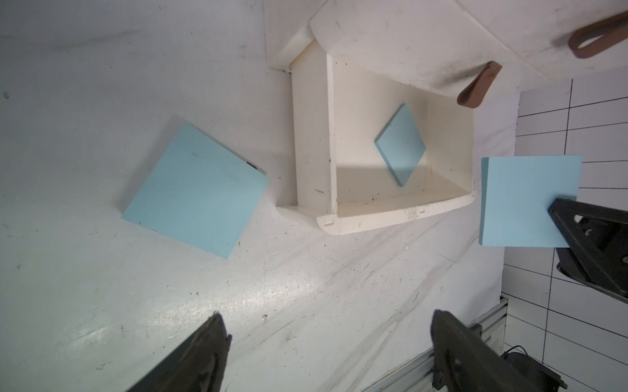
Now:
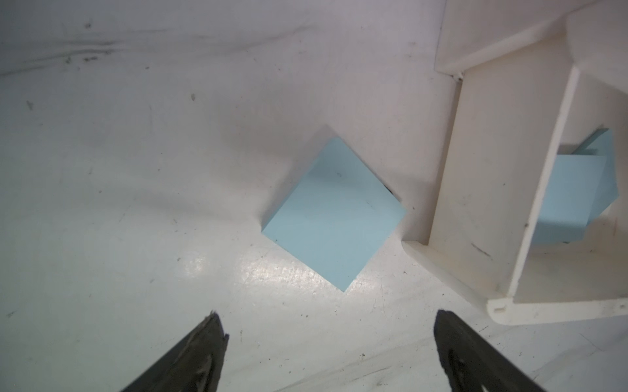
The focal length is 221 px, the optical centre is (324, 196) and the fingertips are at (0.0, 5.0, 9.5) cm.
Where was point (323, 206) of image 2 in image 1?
[186, 185]
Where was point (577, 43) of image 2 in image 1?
[320, 39]
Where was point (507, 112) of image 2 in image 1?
[312, 90]
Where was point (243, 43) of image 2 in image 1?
[63, 44]
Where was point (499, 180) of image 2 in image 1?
[317, 137]
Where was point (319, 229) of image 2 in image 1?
[186, 206]
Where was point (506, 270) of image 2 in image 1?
[328, 196]
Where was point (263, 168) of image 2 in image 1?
[112, 160]
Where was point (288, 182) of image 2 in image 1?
[144, 169]
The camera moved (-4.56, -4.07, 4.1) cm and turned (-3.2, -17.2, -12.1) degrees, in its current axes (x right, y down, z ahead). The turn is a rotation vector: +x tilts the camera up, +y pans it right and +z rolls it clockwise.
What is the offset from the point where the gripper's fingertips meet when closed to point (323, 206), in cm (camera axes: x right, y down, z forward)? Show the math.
Same point in image 1: (186, 185)
Lens distortion: small
With the camera's turn undone = (186, 185) rotated by (3.2, 17.2, 12.1) degrees = (270, 156)
Shift in x = 270 - 323 = -53 px
Pixels from centre = 270 - 324 = -54 px
Depth = (focal length × move right - pixels from centre × move ahead) / shift = (221 × (-4.56) - (-54) × 4.1) / (-53) = (-1007.76 - (-221.4)) / (-53) = -786.36 / (-53) = 14.8 cm
Right of the camera = (x - centre x) × depth / focal length = (323 - 324) × 14.8 / 221 = -0.1 cm
Down from the camera = (y - centre y) × depth / focal length = (206 - 196) × 14.8 / 221 = 0.7 cm
Offset = (right, down, depth) - fingertips = (-0.1, 0.7, 14.8) - (0.0, 5.0, 9.5) = (-0.1, -4.3, 5.3) cm
Would the fingertips close on that exact spot? no
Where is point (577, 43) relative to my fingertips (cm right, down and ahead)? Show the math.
Same point in image 1: (320, 39)
Lens distortion: small
With the camera's turn undone = (320, 39) rotated by (3.2, 17.2, 12.1) degrees = (428, 19)
Shift in x = 428 - 577 = -149 px
Pixels from centre = 428 - 324 = 104 px
Depth = (focal length × move right - pixels from centre × move ahead) / shift = (221 × (-4.56) - 104 × 4.1) / (-149) = (-1007.76 - 426.4) / (-149) = -1434.16 / (-149) = 9.6 cm
Right of the camera ≈ 11.0 cm
Down from the camera ≈ -6.3 cm
Offset = (right, down, depth) - fingertips = (11.0, -6.3, 9.6) - (0.0, 5.0, 9.5) = (11.0, -11.3, 0.1) cm
Would the fingertips close on that exact spot? no
